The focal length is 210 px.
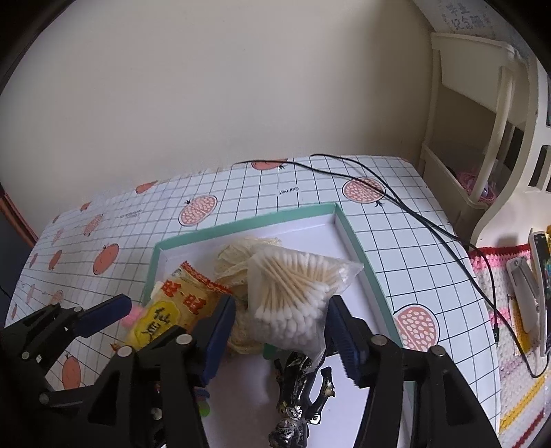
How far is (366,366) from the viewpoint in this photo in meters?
0.07

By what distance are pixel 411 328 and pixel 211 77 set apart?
496mm

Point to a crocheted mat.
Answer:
[509,344]

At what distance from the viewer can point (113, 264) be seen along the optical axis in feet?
0.88

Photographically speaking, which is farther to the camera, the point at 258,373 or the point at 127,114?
the point at 127,114

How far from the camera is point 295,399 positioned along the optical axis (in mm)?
115

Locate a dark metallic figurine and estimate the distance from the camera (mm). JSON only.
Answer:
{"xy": [299, 389], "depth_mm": 119}

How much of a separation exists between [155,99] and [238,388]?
52.0cm

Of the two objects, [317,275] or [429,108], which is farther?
[429,108]

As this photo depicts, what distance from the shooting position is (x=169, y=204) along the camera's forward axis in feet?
1.12

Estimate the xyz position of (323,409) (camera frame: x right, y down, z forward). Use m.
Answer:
(0.036, 0.136, 0.131)

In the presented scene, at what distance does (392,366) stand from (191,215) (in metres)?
0.32

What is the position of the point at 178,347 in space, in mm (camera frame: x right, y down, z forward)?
(-40, 42, 70)

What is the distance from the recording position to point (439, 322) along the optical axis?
0.16 meters

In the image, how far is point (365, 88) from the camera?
306 mm

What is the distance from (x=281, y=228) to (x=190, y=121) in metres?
0.33

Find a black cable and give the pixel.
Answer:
(430,224)

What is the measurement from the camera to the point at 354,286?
0.653ft

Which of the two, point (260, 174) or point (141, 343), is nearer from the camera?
point (141, 343)

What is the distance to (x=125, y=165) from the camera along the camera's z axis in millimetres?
431
